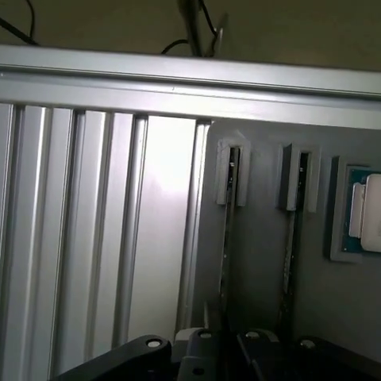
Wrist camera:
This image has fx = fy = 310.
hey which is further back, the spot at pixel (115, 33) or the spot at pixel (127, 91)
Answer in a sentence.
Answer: Given the spot at pixel (115, 33) and the spot at pixel (127, 91), the farther one from the lens is the spot at pixel (115, 33).
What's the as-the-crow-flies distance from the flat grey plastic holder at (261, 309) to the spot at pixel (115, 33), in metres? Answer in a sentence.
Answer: Between the flat grey plastic holder at (261, 309) and the spot at pixel (115, 33), the distance is 1.123 meters.
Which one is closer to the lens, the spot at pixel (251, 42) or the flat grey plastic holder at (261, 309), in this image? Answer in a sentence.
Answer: Looking at the spot at pixel (251, 42) and the flat grey plastic holder at (261, 309), the camera sits closer to the flat grey plastic holder at (261, 309).
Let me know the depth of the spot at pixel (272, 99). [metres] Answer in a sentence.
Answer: The camera is separated from the spot at pixel (272, 99) by 0.192 meters.
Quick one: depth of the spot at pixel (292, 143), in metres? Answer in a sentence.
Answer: The z-distance from the camera to the spot at pixel (292, 143) is 0.182 meters.
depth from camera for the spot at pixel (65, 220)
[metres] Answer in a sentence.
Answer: Relative to the camera, the spot at pixel (65, 220) sits at a depth of 0.202 meters.
